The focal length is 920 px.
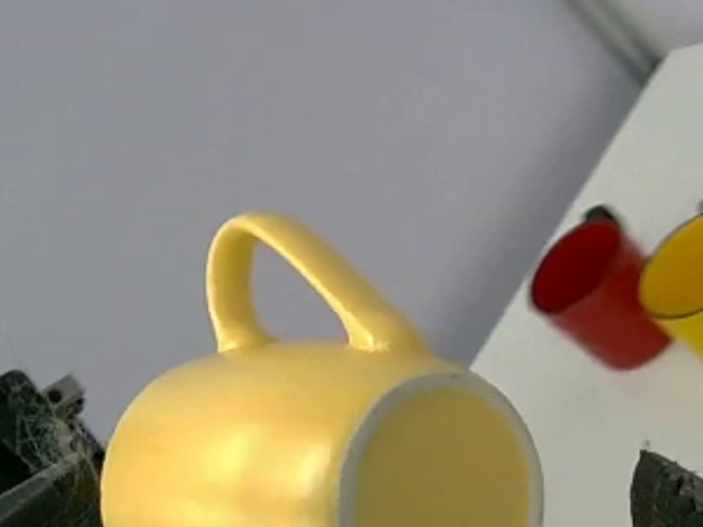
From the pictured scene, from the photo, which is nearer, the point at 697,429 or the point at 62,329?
the point at 697,429

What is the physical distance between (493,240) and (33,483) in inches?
32.91

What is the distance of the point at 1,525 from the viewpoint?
0.111 meters

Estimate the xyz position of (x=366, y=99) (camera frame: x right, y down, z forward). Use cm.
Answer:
(1.5, -15.2, 87.8)

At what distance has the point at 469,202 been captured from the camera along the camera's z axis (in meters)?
0.928

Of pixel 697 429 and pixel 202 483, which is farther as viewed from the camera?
pixel 697 429

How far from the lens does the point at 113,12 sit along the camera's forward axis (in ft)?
2.560

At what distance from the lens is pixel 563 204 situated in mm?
976

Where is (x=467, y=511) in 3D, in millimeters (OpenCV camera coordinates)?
(23, 48, 174)

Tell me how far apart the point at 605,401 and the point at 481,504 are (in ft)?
1.772

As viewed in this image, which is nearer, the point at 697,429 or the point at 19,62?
the point at 697,429

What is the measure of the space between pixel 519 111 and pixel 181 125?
1.146 feet

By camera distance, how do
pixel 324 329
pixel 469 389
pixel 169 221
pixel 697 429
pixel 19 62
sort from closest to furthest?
pixel 469 389, pixel 697 429, pixel 19 62, pixel 169 221, pixel 324 329

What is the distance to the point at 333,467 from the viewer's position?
16.3 centimetres

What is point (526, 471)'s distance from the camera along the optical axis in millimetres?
183

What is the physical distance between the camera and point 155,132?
0.798 meters

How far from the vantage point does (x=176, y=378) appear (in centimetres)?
22.5

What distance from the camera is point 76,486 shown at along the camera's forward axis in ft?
0.447

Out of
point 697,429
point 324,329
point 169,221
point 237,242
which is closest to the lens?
point 237,242

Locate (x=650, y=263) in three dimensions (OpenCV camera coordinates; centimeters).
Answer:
(20.0, 0.1, 60.9)

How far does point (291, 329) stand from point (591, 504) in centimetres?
33.7

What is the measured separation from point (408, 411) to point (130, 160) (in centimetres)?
65.8

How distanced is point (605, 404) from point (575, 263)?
112 mm
